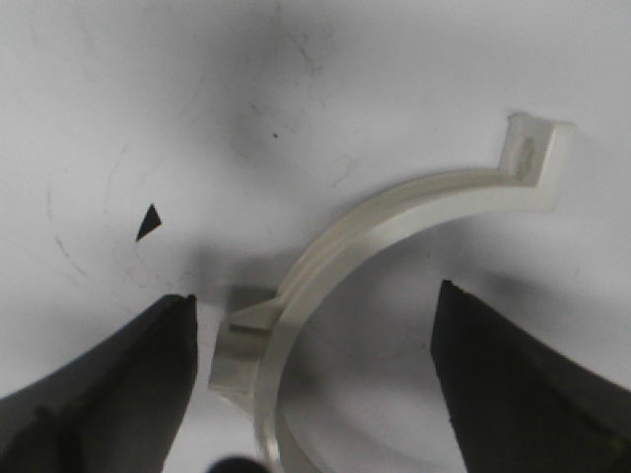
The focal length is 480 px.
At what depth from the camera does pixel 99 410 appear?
0.235ft

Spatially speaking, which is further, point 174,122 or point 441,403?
point 441,403

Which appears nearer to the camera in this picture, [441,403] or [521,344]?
[521,344]

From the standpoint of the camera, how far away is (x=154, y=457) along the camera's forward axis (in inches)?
3.75

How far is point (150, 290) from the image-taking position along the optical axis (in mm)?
135

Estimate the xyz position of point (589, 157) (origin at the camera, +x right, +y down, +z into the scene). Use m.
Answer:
(0.076, -0.016, 0.136)

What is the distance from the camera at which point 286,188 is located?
0.13m

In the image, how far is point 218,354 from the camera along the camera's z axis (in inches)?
5.04

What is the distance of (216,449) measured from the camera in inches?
5.87

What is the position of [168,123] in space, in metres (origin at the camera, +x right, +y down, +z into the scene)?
(-0.038, -0.023, 0.124)

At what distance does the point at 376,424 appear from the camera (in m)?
0.15

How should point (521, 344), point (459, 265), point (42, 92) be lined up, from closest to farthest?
point (521, 344), point (42, 92), point (459, 265)

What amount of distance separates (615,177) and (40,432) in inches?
5.78

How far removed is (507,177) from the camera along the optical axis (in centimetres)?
13.1

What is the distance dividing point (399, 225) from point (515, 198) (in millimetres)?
32

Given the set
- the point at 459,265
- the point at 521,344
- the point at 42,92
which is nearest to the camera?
the point at 521,344

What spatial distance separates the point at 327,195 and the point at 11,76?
83 mm

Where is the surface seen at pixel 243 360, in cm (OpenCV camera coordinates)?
(-1.9, 3.8, 12.8)

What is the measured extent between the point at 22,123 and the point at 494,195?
120 millimetres

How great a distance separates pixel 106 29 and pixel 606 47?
12.8 cm

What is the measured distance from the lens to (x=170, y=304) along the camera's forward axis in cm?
10.9
